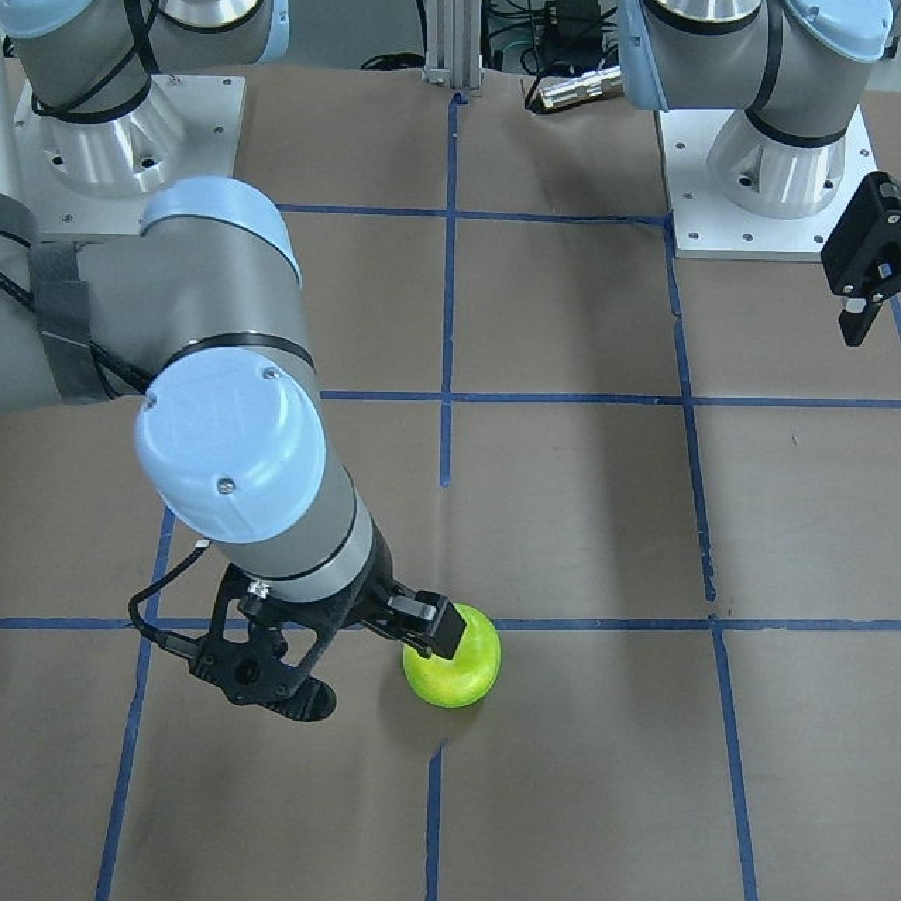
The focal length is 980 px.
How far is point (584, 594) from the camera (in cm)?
87.1
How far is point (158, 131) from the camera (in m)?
1.051
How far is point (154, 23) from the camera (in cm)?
91.3
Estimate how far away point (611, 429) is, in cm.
96.0
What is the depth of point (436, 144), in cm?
114.5
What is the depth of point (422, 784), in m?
0.788
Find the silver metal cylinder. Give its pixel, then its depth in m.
(588, 85), 1.181 m
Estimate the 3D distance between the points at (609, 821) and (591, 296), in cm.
53.6
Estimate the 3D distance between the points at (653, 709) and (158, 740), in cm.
40.7
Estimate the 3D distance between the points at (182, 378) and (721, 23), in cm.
68.1
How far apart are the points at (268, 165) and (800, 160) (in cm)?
58.8
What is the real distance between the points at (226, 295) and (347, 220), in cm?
64.2
